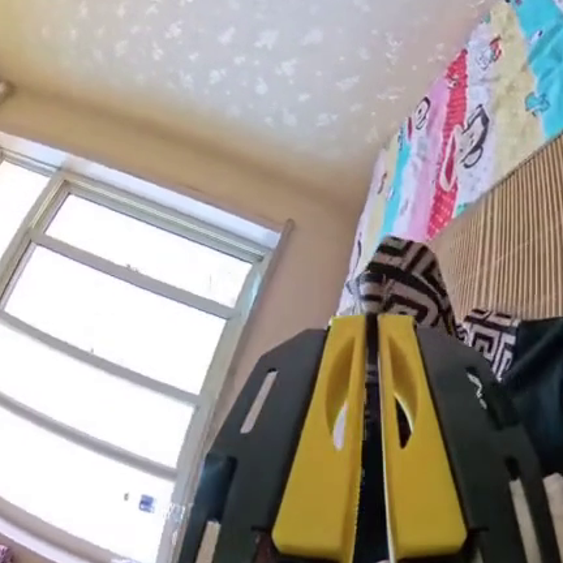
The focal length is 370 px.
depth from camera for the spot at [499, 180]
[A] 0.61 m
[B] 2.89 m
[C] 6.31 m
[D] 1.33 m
[A] 0.61 m
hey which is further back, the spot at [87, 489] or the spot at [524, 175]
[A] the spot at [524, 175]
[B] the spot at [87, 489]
[B] the spot at [87, 489]
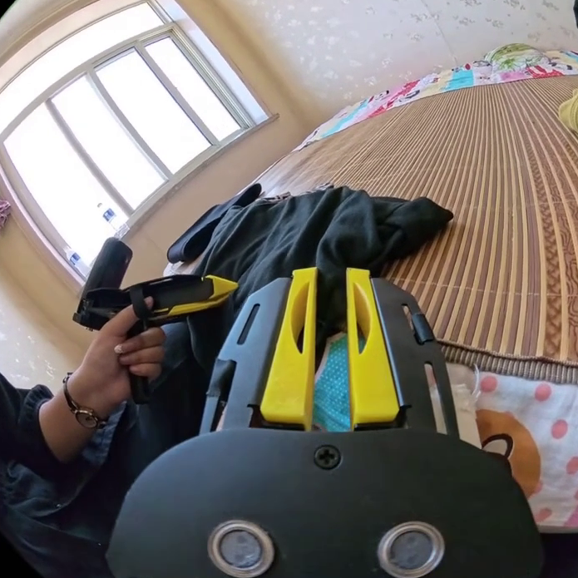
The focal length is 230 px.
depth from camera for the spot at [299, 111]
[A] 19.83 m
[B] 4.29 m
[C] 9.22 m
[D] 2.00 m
[D] 2.00 m
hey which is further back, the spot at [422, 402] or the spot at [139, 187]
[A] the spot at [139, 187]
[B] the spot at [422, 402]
[A] the spot at [139, 187]
